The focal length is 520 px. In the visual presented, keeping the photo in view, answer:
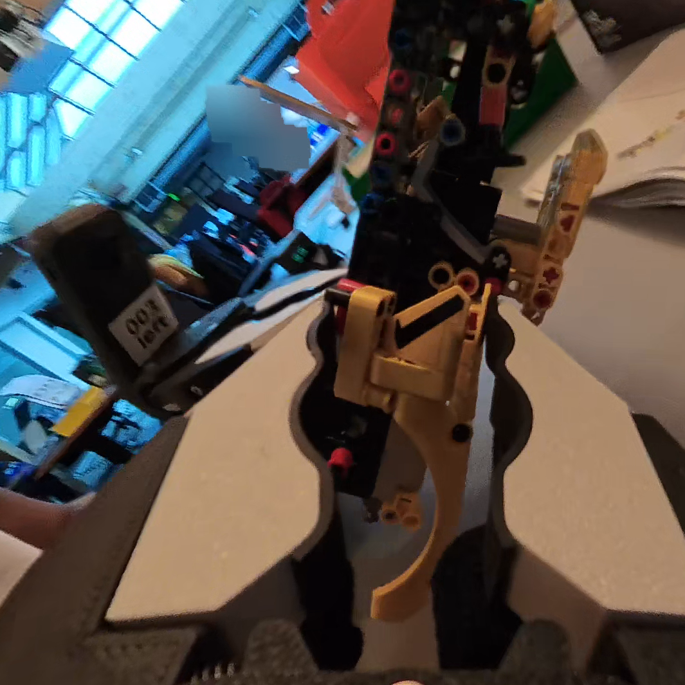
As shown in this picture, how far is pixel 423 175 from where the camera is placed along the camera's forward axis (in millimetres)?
140

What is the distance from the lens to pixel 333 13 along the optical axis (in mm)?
1045

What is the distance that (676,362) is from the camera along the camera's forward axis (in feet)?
0.68

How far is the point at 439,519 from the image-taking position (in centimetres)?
14.7

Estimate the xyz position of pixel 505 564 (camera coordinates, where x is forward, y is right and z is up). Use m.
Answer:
(0.067, 0.023, -0.031)

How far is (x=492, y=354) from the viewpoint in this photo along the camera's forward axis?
0.12m

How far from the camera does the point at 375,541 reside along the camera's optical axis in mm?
296

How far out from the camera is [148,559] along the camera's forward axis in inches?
2.83

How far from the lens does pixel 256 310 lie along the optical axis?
0.929ft

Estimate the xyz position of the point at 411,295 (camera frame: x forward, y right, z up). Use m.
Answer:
(0.152, 0.022, 0.013)

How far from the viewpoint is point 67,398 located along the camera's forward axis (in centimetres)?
389.4
